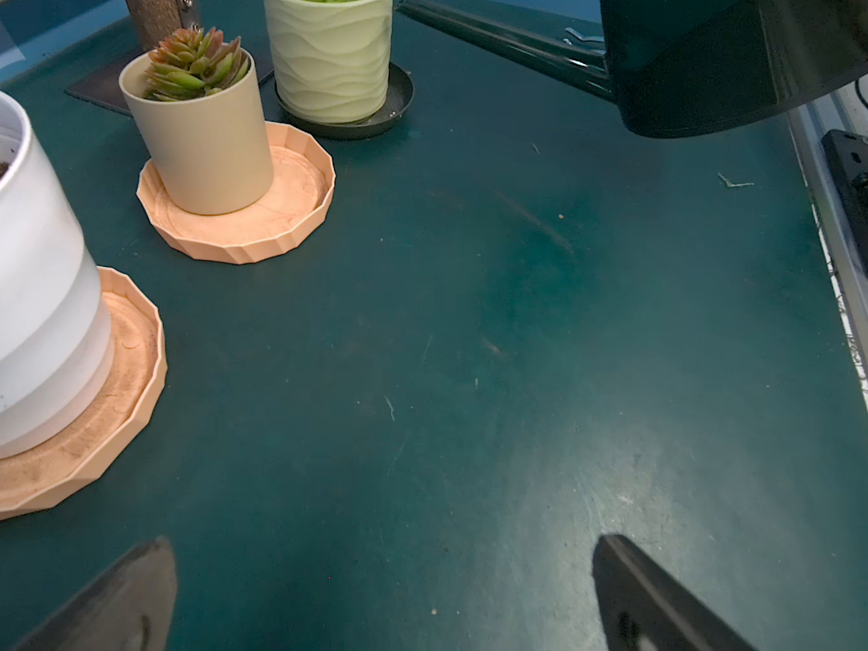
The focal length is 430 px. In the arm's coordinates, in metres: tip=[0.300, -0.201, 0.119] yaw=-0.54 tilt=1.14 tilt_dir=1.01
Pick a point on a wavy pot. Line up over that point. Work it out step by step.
Wavy pot: pixel (326, 37)
Spot straight below the gripper: (377, 597)
Gap right in the image ≈ -0.043 m
Gap up in the image ≈ 0.328 m
Image right, in the arm's axes = (cos(yaw), sin(yaw)) = (cos(-0.54), sin(-0.54)) = (0.858, -0.514)
Image up, in the arm's axes = (-sin(yaw), cos(yaw)) = (0.514, 0.858)
Move = gap right × image right + gap up × image up = -0.043 × (0.858, -0.514) + 0.328 × (0.514, 0.858) = (0.132, 0.304) m
Goal = tip + move = (0.300, -0.201) + (0.132, 0.304) = (0.432, 0.103) m
Distance to move = √(0.132² + 0.304²) = 0.331 m
Lined up before the move (within 0.02 m)? 0.331 ≥ 0.02, so no
